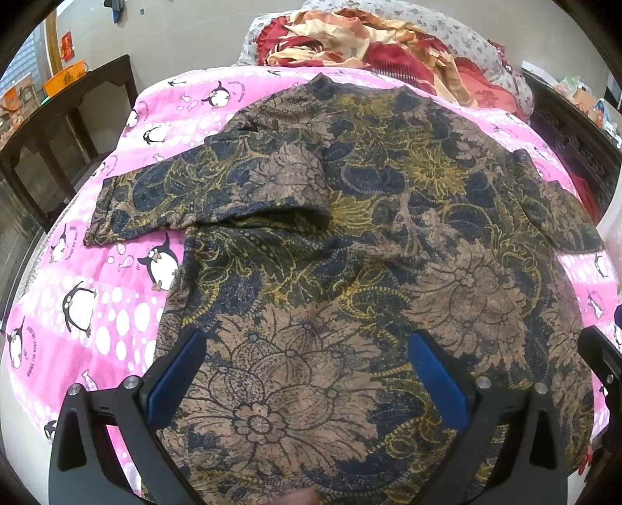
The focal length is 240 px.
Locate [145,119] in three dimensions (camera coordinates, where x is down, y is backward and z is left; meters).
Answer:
(-0.251, -0.294, 0.286)

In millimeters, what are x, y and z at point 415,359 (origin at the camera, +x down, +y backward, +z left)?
(46, -96, -50)

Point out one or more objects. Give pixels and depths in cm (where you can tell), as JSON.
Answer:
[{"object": "pink blanket", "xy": [77, 310]}, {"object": "shirt", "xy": [350, 241], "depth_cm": 18.5}]

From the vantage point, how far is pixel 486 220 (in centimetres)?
21.5

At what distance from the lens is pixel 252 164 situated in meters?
0.223

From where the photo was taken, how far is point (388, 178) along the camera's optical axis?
23.5cm

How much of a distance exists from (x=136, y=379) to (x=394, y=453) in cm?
14.8

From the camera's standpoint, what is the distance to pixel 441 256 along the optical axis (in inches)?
7.51

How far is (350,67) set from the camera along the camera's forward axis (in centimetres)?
39.0

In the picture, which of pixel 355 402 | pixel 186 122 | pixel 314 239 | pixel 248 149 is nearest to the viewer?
pixel 355 402

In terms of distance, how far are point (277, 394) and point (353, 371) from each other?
0.169ft

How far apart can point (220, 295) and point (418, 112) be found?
33.8 cm

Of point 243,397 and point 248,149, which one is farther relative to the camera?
point 248,149

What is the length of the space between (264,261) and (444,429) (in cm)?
18.4

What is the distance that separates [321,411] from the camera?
12.9 cm

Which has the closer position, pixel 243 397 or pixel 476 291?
pixel 243 397

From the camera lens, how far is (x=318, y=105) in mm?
273

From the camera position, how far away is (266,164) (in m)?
0.221
